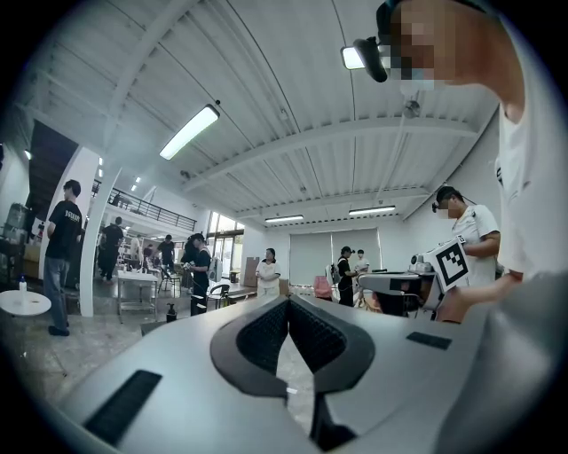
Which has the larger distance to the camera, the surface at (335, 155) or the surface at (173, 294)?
surface at (173, 294)

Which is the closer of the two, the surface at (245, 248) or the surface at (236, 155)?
surface at (236, 155)

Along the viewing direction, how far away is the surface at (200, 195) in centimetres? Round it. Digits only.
304

